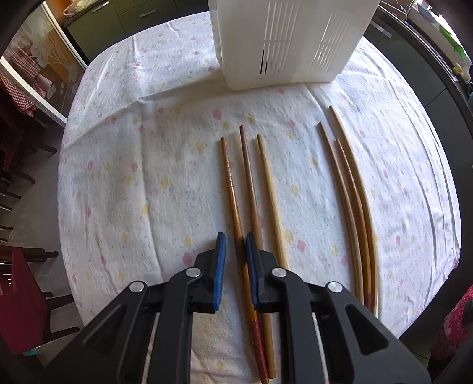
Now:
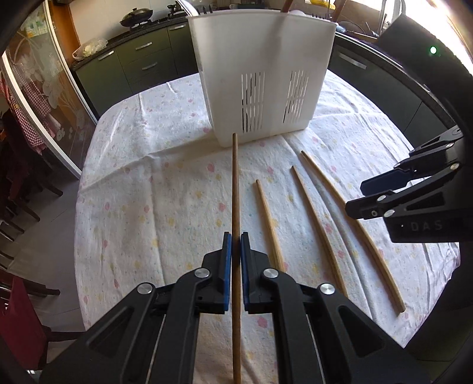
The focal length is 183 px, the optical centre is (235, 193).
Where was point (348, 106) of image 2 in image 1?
[376, 69]
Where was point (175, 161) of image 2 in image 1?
[171, 106]
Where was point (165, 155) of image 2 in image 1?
[159, 98]
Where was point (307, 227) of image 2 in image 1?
[331, 199]
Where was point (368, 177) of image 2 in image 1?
[395, 151]
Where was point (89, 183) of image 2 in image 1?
[72, 139]
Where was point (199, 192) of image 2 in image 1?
[201, 145]
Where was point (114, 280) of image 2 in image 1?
[101, 256]
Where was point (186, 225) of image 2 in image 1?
[183, 187]
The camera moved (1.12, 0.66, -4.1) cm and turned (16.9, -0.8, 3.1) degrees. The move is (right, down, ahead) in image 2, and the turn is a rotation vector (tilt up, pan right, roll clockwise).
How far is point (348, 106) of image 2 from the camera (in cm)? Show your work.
Match in image 1: (376, 69)
Lens distortion: too large to triangulate
Depth by eye ~ 27.4 cm
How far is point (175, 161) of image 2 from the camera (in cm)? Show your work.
Match in image 1: (171, 106)
Lens distortion: too large to triangulate
Depth by eye ~ 21.8 cm
